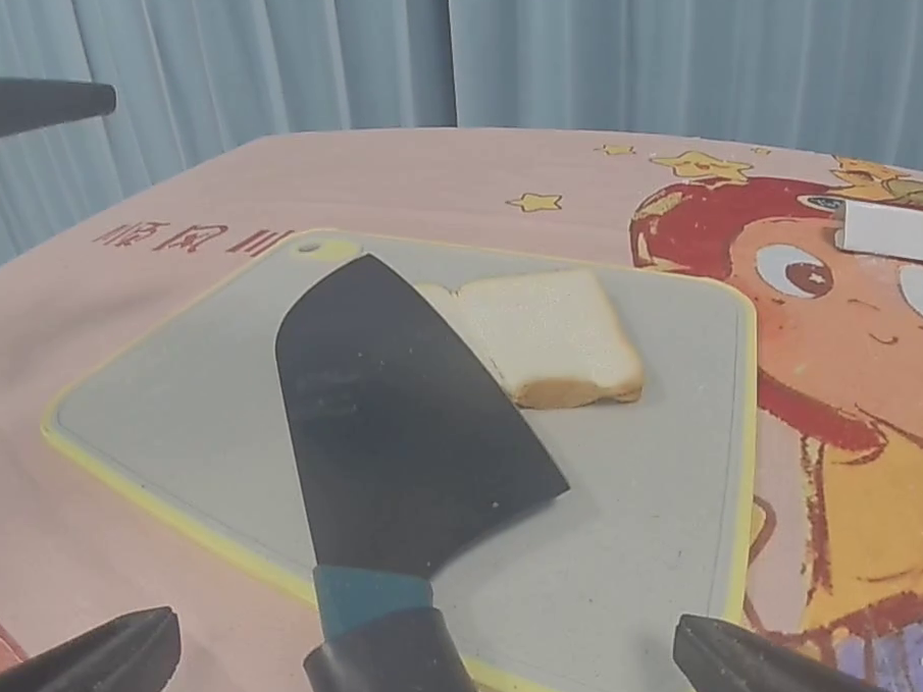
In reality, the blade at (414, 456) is 7cm wide.
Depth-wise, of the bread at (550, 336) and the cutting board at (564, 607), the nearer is the cutting board.
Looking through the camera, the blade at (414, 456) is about 15cm away.
